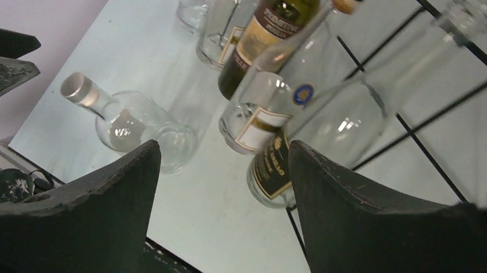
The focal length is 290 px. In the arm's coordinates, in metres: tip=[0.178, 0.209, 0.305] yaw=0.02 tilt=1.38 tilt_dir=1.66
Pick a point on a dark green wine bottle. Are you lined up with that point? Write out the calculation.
Dark green wine bottle: at (288, 7)
Where the gripper would land, going straight down: (303, 219)
Gap right in the image: about 0.033 m (measured parallel to the ground, though from here the point appears left of the landing spot)
Gap up in the image: about 0.222 m
Image right, in the arm's axes = (cos(yaw), sin(yaw)) = (cos(0.02), sin(0.02)) = (1.000, 0.020)
Image up, in the arm's axes = (-sin(yaw), cos(yaw)) = (-0.020, 1.000)
Move = gap right * image right + gap up * image up = 0.033 * (1.000, 0.020) + 0.222 * (-0.020, 1.000) = (0.029, 0.223) m
Target = tip + move = (0.178, 0.209) + (0.029, 0.223) = (0.207, 0.432) m
Length of the move = sqrt(0.029^2 + 0.223^2) = 0.225 m
Lined up (within 0.02 m)? 0.225 >= 0.02, so no
